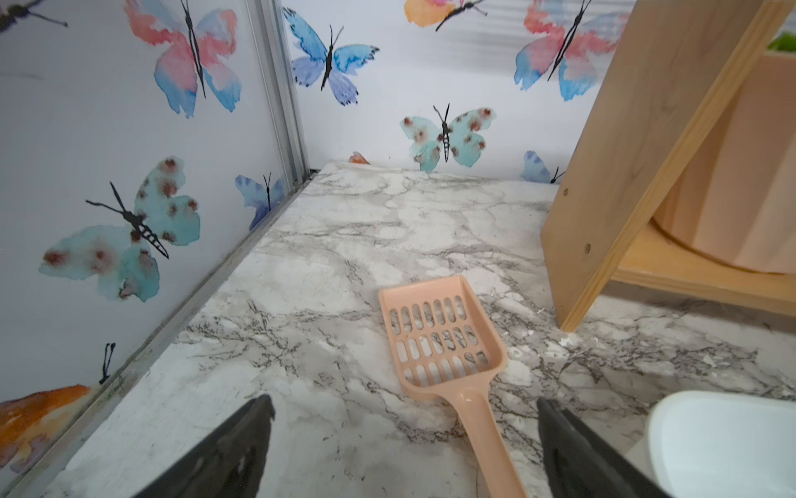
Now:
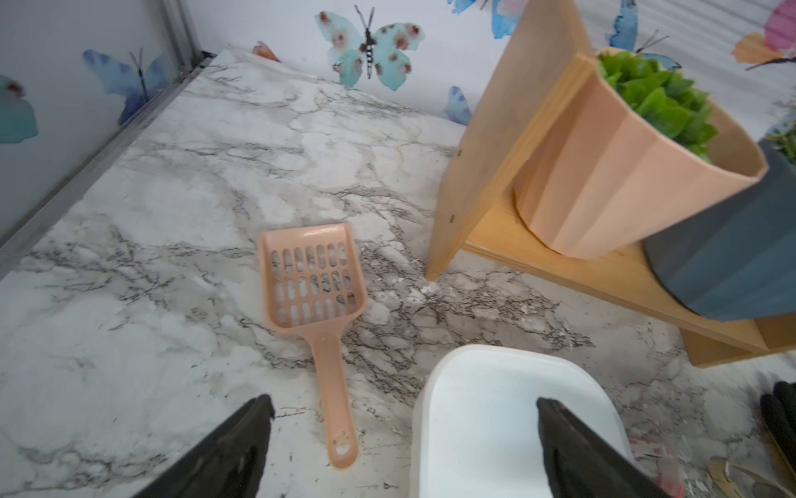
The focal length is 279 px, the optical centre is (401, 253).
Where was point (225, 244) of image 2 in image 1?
[344, 308]
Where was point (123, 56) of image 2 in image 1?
[259, 178]
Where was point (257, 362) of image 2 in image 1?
[391, 434]
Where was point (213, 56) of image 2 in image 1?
[318, 171]
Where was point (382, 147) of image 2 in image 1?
[471, 210]
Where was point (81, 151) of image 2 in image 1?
[225, 250]
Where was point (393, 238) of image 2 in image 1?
[508, 289]
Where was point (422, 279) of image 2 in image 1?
[556, 331]
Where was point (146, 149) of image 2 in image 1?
[275, 237]
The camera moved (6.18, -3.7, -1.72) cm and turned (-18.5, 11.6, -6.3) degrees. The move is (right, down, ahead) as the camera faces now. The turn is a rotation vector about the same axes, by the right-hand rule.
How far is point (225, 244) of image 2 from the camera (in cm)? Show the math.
In image 1: (344, 308)
Lens distortion: small
With the camera's turn undone = (344, 308) rotated by (18.5, -11.6, 6.3) degrees = (281, 207)
Disparity in x = 281 - 225 = 56 px
Pixels from centre = 281 - 401 = -120 px
Depth = (focal length · move right - pixels from centre · move ahead) / disparity = (279 · 6.18 - (-120) · (-1.72)) / 56 = (1724.22 - 206.4) / 56 = 1517.82 / 56 = 27.1 cm
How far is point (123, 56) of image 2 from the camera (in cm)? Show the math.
In image 1: (259, 178)
Lens distortion: small, but non-square pixels can throw off triangulation
Estimated depth ≈ 33.9 cm
